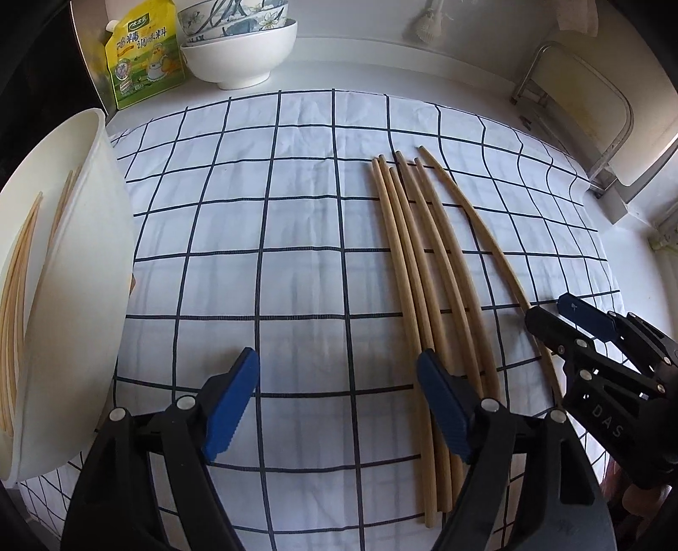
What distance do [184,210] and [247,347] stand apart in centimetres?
10.9

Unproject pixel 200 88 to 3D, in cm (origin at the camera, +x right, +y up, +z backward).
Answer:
(-17.9, 25.4, -22.9)

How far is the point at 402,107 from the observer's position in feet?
0.598

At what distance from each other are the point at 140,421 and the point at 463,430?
0.108 metres

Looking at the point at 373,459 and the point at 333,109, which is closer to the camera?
the point at 373,459

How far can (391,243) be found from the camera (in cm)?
14.9

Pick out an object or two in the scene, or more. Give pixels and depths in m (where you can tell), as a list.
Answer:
- yellow-green pouch (143, 59)
- checked cloth (296, 237): 0.147 m
- metal rack (593, 106)
- white tub (76, 276)

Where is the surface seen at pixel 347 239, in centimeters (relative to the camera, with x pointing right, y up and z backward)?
(0.5, 2.6, -15.0)

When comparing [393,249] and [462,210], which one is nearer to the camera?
[393,249]

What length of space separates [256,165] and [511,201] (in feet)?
0.696

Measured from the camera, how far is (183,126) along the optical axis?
0.570ft

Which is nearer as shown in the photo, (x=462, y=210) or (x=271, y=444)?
(x=271, y=444)

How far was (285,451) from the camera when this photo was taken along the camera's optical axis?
0.103 m

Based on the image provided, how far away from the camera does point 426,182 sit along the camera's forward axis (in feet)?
0.565

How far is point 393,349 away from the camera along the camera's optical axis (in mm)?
129

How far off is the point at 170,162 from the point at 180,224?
0.241 ft

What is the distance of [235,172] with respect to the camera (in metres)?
0.164

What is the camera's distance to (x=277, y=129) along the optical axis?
0.589 ft
